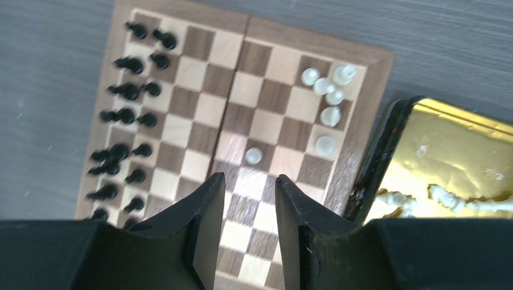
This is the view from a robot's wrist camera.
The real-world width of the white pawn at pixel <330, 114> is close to nineteen millimetres.
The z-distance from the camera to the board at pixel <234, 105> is two hundred sixty-six millimetres.
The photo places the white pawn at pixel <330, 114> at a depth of two hundred fifty millimetres.
